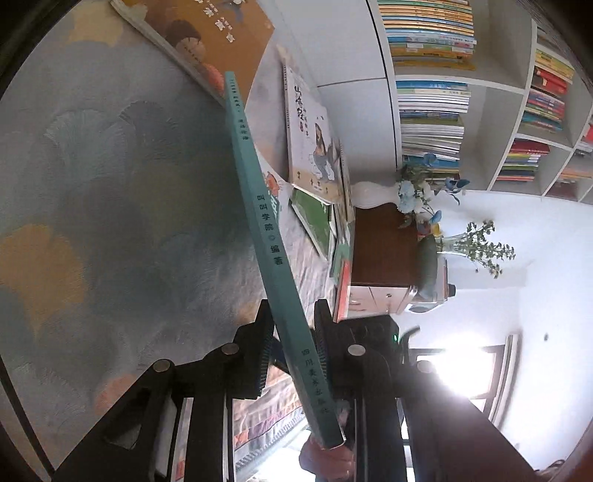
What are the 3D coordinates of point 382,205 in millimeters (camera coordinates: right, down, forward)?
(337, -162, 827)

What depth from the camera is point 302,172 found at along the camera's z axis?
29.7 centimetres

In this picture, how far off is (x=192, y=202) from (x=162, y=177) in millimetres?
30

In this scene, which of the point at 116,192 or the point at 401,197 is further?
the point at 401,197

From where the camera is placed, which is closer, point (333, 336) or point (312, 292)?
point (333, 336)

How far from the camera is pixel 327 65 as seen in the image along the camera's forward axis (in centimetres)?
39.6

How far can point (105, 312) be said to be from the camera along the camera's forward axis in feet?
0.277

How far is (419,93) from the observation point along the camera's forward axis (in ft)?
1.439

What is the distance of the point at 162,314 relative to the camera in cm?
12.2

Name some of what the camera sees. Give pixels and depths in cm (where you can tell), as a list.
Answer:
- patterned bedspread (111, 185): 8.8 cm
- white bookshelf (488, 117)
- thin cartoon book (259, 207): 9.8 cm
- wooden cabinet (385, 252): 77.1 cm

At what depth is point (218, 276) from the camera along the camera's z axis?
17.3 centimetres

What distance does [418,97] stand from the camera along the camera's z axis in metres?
0.452

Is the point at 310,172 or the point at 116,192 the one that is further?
the point at 310,172

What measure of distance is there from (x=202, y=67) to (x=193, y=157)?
82 millimetres

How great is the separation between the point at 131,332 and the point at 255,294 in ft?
0.445

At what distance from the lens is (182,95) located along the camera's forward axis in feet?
0.405

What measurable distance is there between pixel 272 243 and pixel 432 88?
0.631 m

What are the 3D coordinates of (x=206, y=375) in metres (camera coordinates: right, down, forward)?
(-0.031, 0.044, 0.067)
